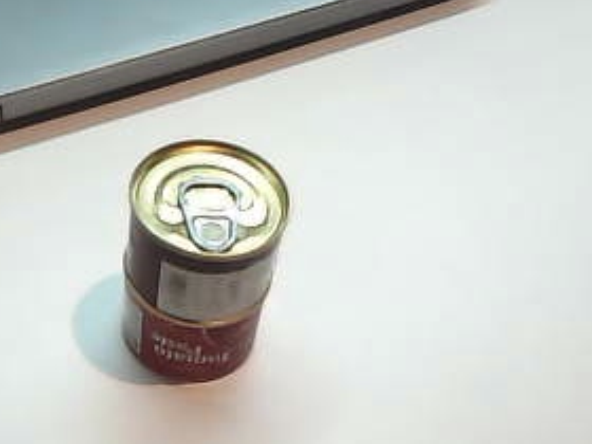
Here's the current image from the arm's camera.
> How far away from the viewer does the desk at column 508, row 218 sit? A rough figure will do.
17 inches
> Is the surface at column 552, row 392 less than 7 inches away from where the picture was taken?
no
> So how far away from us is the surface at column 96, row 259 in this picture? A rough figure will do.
15 inches
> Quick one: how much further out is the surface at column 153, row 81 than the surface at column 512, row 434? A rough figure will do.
4 inches
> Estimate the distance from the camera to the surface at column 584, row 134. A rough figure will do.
19 inches
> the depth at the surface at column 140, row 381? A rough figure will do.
14 inches
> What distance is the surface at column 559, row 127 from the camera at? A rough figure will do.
19 inches
